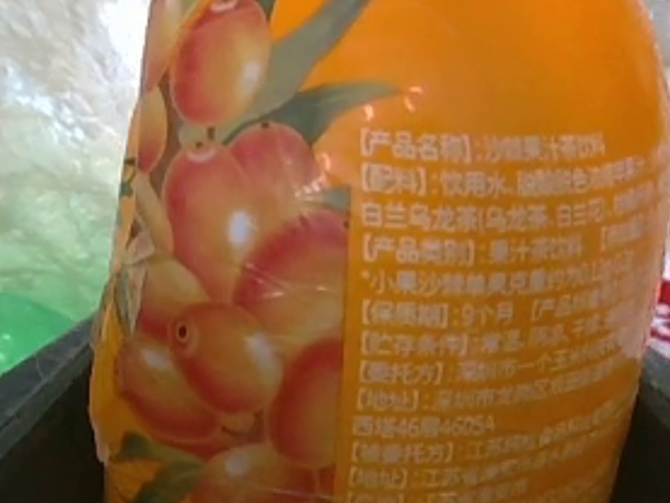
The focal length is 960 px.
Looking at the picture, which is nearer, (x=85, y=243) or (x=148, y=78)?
(x=148, y=78)

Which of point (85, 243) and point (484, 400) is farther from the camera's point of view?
point (85, 243)

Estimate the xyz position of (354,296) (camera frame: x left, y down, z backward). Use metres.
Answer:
(-0.002, 0.004, -0.079)

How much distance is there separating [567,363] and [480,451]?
0.011 metres

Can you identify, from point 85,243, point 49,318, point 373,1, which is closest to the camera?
point 373,1

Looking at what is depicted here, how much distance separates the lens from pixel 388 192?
0.077 metres

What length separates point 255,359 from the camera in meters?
0.083

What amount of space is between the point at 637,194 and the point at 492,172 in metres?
0.017

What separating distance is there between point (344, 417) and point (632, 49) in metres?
0.043

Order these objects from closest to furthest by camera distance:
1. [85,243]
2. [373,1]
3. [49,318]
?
[373,1], [49,318], [85,243]

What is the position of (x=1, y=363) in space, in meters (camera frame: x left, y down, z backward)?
(0.075, 0.025, -0.216)

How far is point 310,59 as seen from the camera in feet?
0.255

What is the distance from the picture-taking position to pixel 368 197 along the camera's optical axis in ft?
0.254

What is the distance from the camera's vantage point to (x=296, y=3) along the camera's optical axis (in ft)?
0.259

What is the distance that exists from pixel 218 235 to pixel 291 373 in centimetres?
1.3

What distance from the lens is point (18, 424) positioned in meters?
0.098

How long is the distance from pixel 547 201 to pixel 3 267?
20.9cm

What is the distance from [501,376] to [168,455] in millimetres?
32

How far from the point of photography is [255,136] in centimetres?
7.9

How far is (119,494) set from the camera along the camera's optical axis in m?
0.101

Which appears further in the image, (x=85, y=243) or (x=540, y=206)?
(x=85, y=243)

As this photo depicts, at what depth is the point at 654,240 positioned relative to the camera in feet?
0.302

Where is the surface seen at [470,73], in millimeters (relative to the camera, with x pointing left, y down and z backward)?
(-11, -15, -78)
